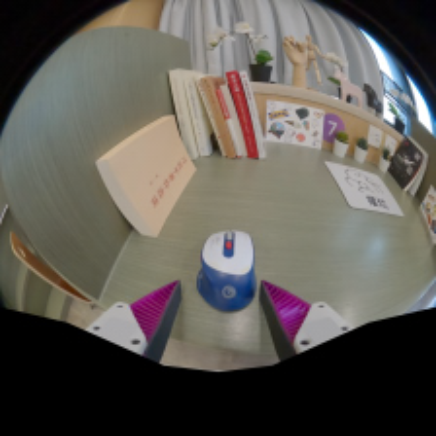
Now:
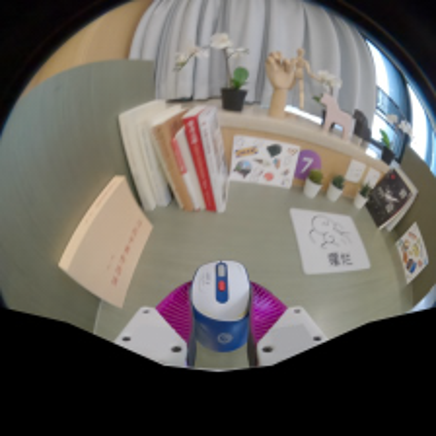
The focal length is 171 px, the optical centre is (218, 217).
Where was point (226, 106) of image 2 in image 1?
[255, 78]
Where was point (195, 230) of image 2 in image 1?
[239, 170]
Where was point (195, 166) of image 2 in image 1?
[238, 112]
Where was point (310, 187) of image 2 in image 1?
[338, 147]
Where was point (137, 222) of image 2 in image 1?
[182, 158]
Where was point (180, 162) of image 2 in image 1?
[224, 108]
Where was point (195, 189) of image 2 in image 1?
[238, 135]
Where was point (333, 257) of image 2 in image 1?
[371, 199]
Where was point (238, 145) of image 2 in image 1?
[270, 108]
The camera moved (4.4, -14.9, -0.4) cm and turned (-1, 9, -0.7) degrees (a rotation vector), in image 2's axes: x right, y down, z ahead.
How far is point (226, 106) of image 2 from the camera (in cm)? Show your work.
In image 1: (255, 78)
Lens distortion: too large to triangulate
Depth by eye ~ 44.4 cm
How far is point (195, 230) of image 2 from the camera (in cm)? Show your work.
In image 1: (239, 170)
Lens distortion: small
With the camera's turn undone = (239, 170) rotated by (1, -9, 0.7) degrees = (213, 167)
Shift in y = 167 - 230 = -63 px
Pixels from centre = 167 - 217 = -50 px
Depth = (focal length * move down - pixels from centre * move ahead) / shift = (171 * (-14.9) - (-50) * (-0.4)) / (-63) = (-2547.9 - 20) / (-63) = -2567.9 / (-63) = 40.8 cm
